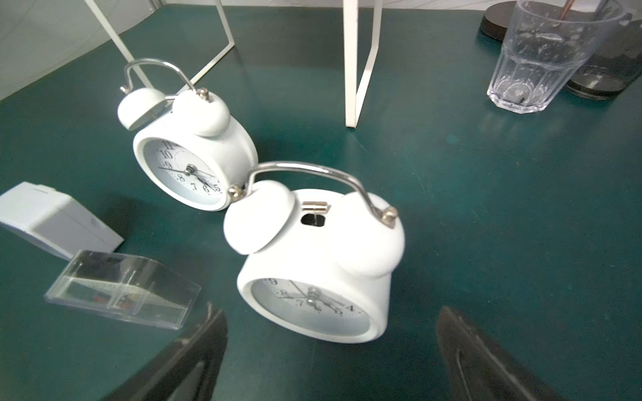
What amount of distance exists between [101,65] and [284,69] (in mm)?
386

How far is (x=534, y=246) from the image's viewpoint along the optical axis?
184 millimetres

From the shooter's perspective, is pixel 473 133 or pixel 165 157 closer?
pixel 165 157

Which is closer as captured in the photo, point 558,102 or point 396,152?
point 396,152

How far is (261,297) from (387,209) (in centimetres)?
8.5

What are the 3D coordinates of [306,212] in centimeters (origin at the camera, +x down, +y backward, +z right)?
(0.7, -11.1, -0.9)

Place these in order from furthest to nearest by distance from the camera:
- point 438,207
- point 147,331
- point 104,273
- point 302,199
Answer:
point 438,207, point 147,331, point 104,273, point 302,199

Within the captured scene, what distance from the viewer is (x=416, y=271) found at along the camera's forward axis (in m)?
0.179

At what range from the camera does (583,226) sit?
190 millimetres

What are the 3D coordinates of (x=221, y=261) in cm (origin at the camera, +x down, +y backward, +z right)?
(5.3, -19.7, -9.1)

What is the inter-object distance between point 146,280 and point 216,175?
0.079 metres

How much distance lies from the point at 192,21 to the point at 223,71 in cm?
30.5

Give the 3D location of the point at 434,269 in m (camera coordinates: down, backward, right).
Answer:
(0.054, -0.179, 0.086)

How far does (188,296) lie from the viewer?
0.553 ft

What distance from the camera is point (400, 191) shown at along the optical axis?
0.739 feet

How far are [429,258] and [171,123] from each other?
0.725 feet

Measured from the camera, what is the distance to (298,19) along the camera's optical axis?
524 millimetres

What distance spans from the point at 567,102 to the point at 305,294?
1.282ft

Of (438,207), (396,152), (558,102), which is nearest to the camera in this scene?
(438,207)

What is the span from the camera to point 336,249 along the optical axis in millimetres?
97

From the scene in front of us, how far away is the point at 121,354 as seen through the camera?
0.161 metres

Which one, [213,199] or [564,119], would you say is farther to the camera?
[564,119]

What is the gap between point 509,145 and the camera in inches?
9.81
